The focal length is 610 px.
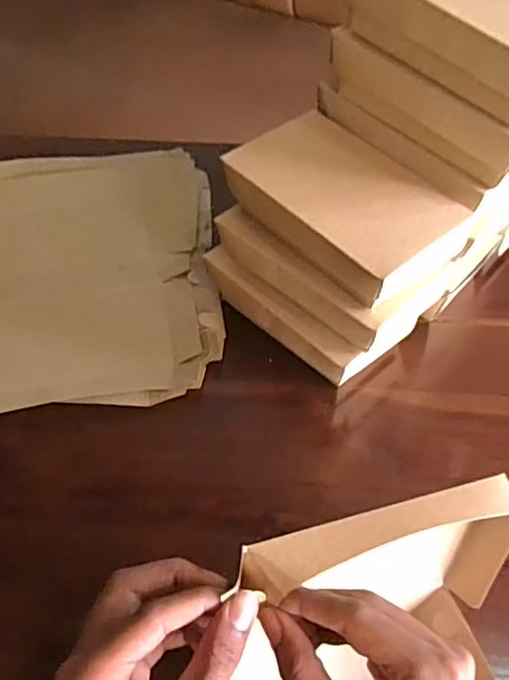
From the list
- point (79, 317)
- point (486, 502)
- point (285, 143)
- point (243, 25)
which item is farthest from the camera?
point (243, 25)

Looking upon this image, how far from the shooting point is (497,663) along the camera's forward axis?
17.33 inches

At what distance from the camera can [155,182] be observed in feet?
2.41

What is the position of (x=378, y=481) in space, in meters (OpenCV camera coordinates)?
(0.108, 0.127, 0.523)

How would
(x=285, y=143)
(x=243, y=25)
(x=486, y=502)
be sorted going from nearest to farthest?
1. (x=486, y=502)
2. (x=285, y=143)
3. (x=243, y=25)

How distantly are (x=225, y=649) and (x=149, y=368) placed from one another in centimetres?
34.8

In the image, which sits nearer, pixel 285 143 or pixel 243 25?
pixel 285 143

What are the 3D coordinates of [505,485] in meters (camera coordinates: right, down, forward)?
(0.154, 0.092, 0.366)

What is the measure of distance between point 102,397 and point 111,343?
62 mm

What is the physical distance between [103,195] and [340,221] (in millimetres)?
342

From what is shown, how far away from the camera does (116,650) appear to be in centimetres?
25.4

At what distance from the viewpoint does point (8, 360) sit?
0.58 meters

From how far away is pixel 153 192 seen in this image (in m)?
0.72

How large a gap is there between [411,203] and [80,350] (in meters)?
0.33

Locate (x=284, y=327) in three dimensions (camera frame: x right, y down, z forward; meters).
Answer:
(0.027, -0.006, 0.567)

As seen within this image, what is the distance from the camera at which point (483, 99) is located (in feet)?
1.54

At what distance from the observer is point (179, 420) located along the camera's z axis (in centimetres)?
55.3

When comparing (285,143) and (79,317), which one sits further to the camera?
(79,317)

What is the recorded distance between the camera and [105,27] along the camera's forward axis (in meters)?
1.60

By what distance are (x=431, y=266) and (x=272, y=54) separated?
114.7 cm

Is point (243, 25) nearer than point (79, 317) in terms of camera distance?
No

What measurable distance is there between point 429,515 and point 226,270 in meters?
0.33

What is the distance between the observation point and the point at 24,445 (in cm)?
53.9
